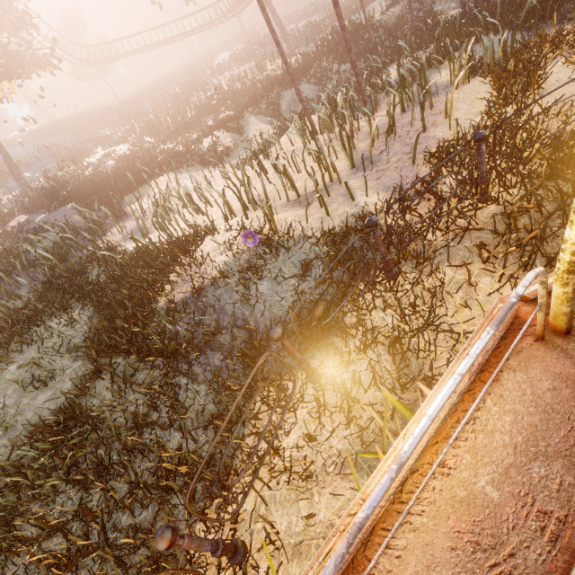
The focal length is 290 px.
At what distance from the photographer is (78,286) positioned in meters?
8.70

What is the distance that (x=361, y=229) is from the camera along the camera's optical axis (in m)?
5.58

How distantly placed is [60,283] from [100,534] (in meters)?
7.42

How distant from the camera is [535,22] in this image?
26.4ft

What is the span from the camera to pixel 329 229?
5.64m

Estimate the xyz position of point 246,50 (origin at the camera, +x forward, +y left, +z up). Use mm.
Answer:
(31938, 4541, 26299)

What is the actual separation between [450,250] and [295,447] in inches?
148

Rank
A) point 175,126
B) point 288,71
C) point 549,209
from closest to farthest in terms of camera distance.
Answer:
1. point 549,209
2. point 288,71
3. point 175,126

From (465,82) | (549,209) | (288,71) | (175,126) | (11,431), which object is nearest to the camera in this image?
(549,209)

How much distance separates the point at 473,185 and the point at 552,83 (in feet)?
12.6

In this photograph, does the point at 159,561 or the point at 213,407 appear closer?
the point at 159,561

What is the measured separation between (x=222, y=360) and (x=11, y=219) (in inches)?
895

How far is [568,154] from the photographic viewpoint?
3.89 metres

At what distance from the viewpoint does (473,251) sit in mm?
4383

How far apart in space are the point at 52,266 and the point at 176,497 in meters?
10.1

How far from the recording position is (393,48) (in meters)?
14.8

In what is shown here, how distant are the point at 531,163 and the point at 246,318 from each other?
504cm

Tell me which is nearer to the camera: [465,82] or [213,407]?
[213,407]

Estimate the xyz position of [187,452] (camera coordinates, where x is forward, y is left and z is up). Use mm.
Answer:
(3857, 1344, -2212)

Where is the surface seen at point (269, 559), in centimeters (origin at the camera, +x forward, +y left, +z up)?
(181, 11, -171)

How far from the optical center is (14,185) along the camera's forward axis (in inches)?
978

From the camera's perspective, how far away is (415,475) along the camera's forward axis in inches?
58.2
